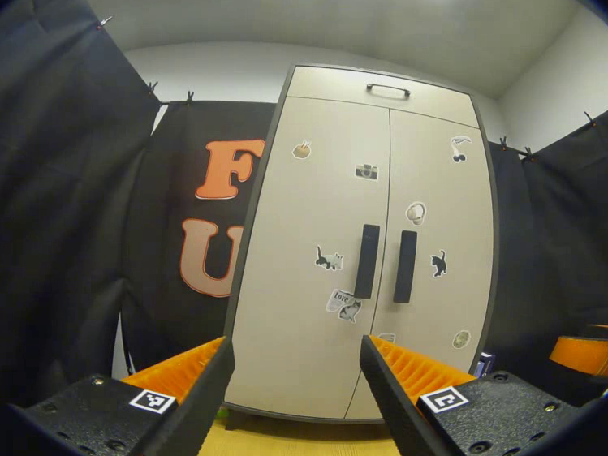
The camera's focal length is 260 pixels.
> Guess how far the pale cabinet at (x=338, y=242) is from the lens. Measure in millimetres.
459
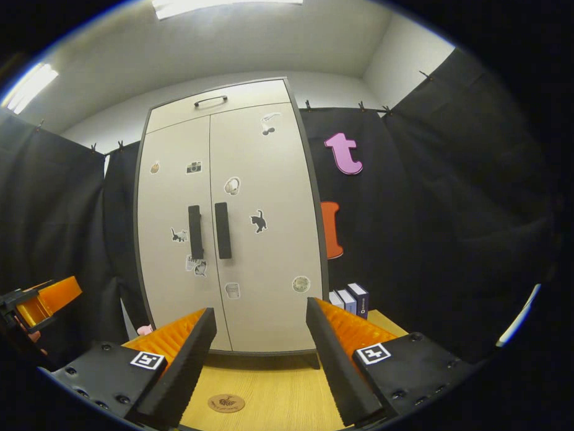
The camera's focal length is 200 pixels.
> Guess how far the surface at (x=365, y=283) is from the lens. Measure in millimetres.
941
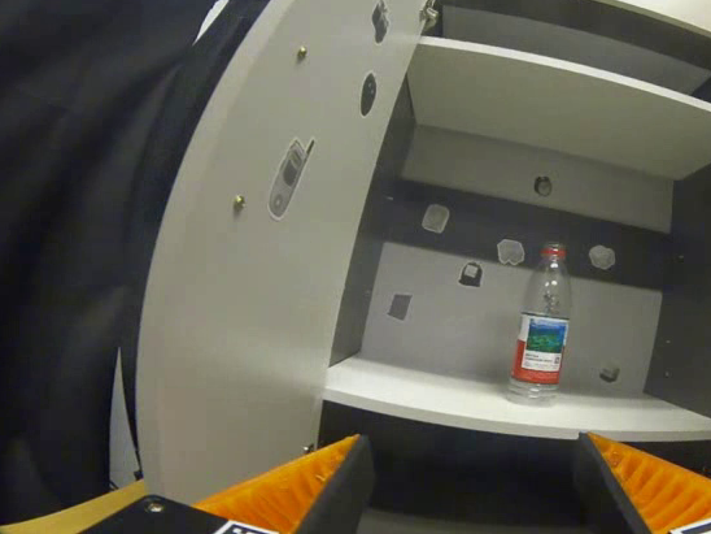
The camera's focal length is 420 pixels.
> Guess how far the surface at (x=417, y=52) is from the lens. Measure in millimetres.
436
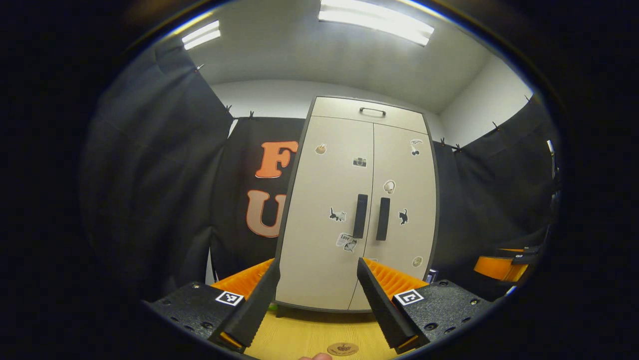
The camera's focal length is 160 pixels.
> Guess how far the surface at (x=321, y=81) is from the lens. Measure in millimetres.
1643
